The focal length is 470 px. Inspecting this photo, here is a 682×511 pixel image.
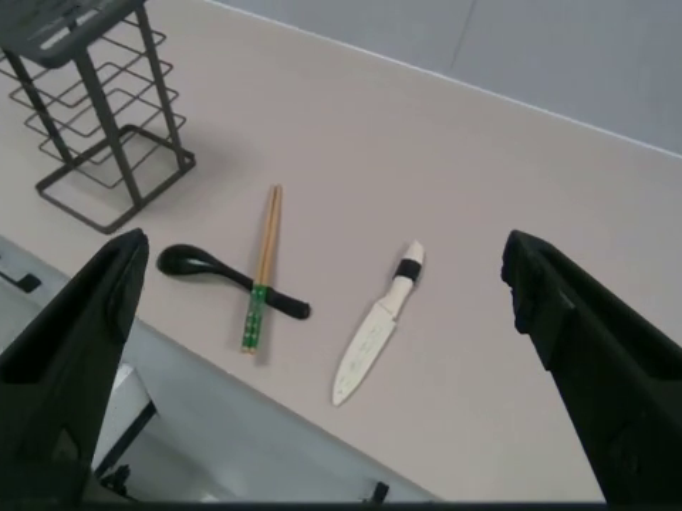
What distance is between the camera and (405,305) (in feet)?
1.56

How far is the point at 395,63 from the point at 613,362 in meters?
0.78

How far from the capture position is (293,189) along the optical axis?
22.09 inches

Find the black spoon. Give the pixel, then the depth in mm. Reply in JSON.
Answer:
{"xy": [188, 263], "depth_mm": 443}

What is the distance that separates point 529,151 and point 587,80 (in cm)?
15.1

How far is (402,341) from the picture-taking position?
0.45 meters

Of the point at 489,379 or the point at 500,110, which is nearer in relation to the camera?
the point at 489,379

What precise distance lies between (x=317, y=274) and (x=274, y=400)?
0.14 metres

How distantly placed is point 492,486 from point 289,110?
52.6 centimetres

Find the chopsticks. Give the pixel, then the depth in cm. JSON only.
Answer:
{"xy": [267, 249], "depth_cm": 48.1}

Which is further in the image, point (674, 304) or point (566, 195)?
point (566, 195)

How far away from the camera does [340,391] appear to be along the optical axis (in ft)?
1.32

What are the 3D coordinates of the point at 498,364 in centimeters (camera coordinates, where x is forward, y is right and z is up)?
(45.1, 14.6, -10.3)

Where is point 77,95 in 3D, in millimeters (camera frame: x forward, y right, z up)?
(625, -380, 231)

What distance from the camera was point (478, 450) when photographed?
0.40 m

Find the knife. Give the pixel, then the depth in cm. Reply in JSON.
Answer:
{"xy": [377, 334], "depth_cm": 44.1}

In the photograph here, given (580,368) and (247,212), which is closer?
(580,368)

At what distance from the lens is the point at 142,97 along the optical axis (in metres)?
0.64

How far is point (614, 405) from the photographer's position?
0.284ft

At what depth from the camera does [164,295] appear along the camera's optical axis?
442 mm
